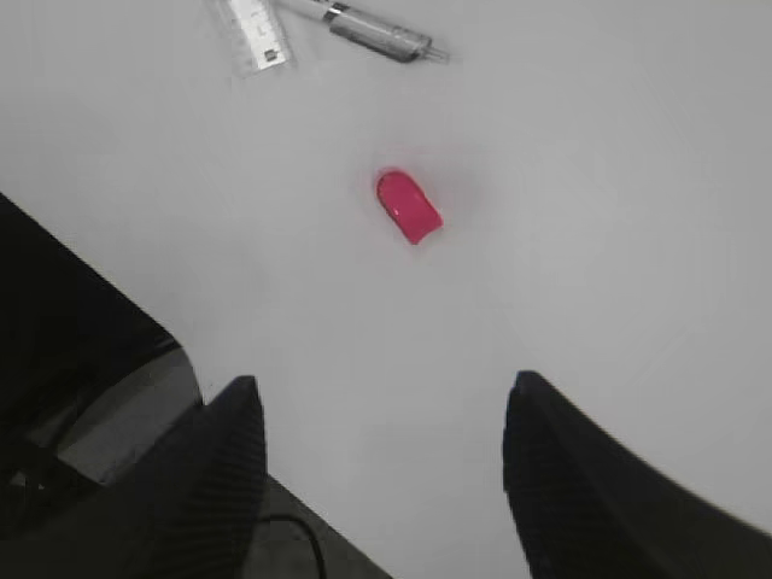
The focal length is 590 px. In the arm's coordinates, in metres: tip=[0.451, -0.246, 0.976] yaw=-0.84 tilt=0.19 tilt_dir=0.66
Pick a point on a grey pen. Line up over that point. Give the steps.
Grey pen: at (380, 34)
Spot straight below the gripper: (370, 230)
Gap right in the picture ≈ 0.006 m
Gap up in the picture ≈ 0.095 m
Picture right, in the arm's axes = (cos(yaw), sin(yaw)) = (cos(-0.84), sin(-0.84)) = (0.667, -0.745)
Picture up, in the arm's axes = (-sin(yaw), cos(yaw)) = (0.745, 0.667)
Move = gap right · picture right + gap up · picture up = 0.006 · (0.667, -0.745) + 0.095 · (0.745, 0.667) = (0.075, 0.059) m
Goal = tip + move = (0.451, -0.246) + (0.075, 0.059) = (0.526, -0.187) m
Length of the move = √(0.075² + 0.059²) = 0.095 m
Lined up to begin with (within 0.02 m)? 0.095 ≥ 0.02, so no
